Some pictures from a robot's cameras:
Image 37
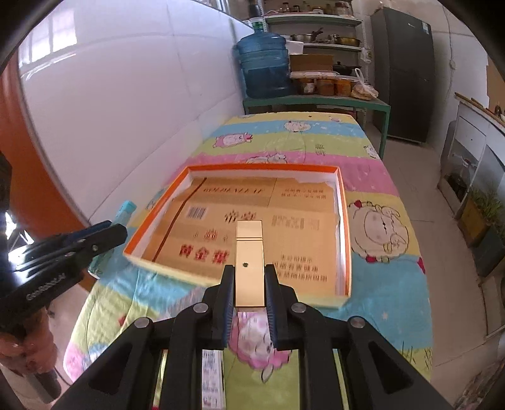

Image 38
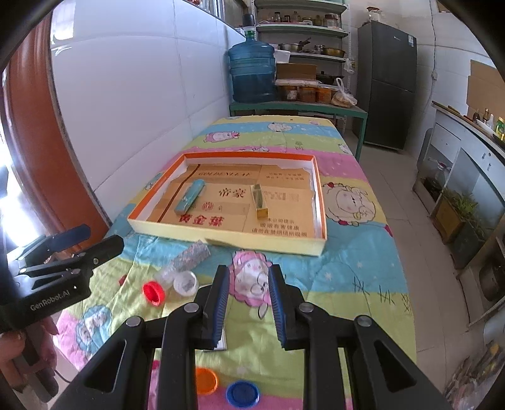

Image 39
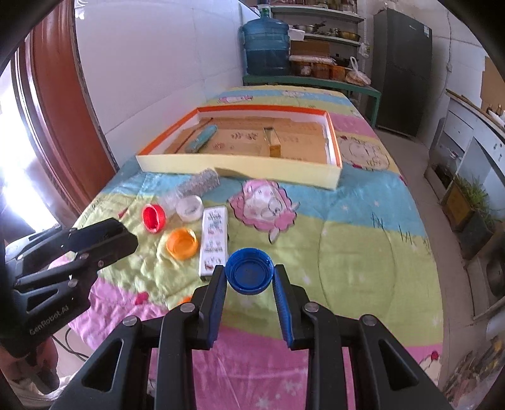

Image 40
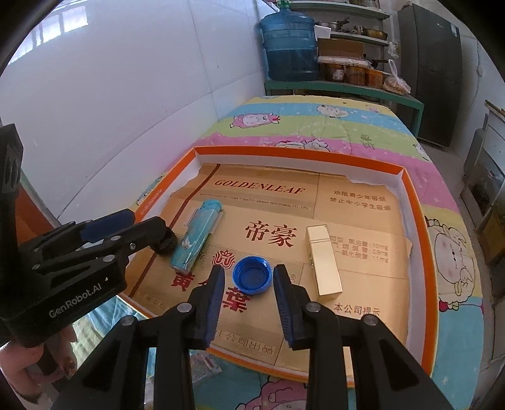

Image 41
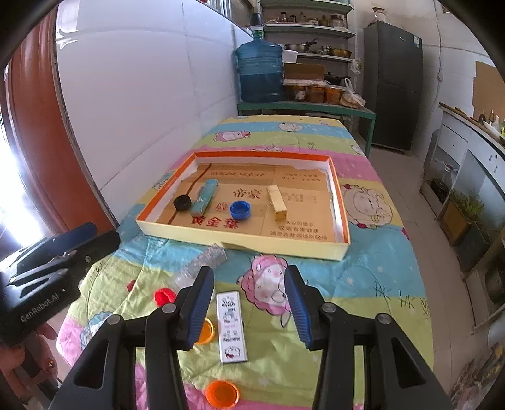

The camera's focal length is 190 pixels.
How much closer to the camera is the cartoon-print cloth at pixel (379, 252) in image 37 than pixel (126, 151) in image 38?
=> 12.5 cm
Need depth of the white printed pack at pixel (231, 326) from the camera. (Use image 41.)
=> 16.9 cm
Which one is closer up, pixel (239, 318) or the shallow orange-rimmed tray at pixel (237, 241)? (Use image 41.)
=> pixel (239, 318)
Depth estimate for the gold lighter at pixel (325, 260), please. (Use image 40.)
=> 13.6 cm
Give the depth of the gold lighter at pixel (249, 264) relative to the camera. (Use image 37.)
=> 11.5 cm
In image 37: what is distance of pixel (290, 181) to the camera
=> 33.7 cm
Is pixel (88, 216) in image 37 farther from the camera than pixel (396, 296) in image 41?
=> yes
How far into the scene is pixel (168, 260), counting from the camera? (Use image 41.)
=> 24.4 cm
